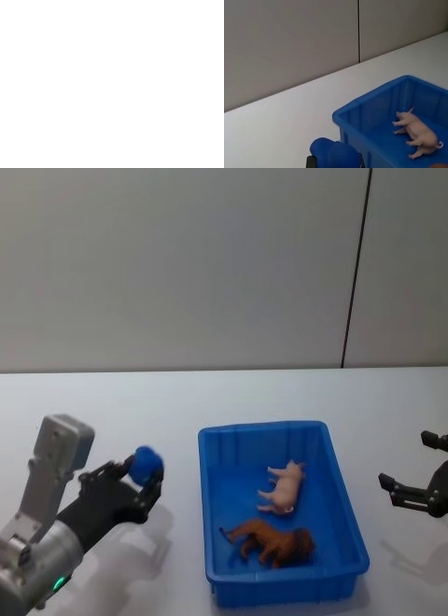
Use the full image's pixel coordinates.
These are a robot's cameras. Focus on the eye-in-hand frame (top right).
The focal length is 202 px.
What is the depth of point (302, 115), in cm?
40.1
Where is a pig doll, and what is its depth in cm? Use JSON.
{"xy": [417, 134], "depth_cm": 29.9}
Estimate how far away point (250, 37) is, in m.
0.411
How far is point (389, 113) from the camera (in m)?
0.367
